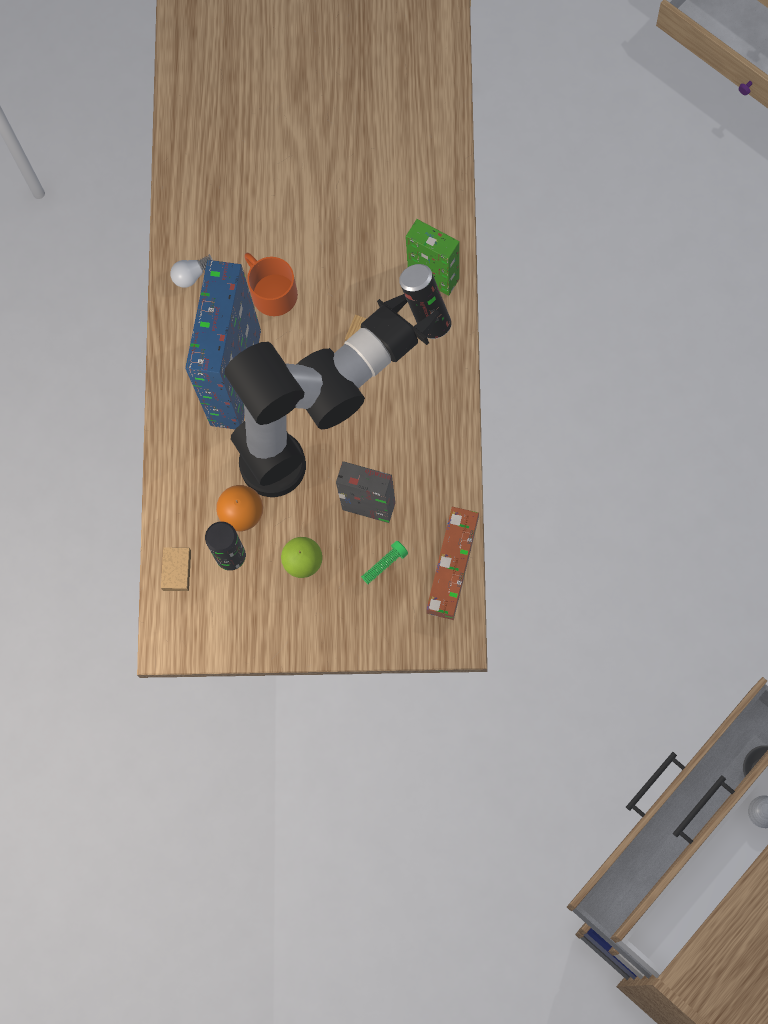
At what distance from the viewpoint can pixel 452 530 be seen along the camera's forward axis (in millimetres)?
2947

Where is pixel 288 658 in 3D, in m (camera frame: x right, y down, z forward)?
(-0.161, 0.248, 2.937)

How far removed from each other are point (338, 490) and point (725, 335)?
1.382m

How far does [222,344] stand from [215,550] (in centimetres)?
34.1

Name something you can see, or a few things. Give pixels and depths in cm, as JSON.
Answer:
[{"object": "box", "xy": [176, 569], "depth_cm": 296.4}, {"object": "can", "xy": [425, 298], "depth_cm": 271.8}]

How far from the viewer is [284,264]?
3060mm

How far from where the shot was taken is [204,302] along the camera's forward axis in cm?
280.0

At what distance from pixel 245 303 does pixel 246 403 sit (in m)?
0.318

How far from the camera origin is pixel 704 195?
4.010m

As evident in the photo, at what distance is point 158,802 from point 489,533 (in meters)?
0.919

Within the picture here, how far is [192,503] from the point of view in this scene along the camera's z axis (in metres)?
3.017

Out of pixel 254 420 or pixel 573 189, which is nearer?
pixel 254 420

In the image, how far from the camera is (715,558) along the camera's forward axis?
3779 millimetres

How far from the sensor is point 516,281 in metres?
3.972

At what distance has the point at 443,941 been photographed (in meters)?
3.587

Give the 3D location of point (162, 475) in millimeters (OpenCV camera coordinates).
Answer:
(-387, -64, 3033)

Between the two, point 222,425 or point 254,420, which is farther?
point 222,425

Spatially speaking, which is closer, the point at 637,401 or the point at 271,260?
the point at 271,260
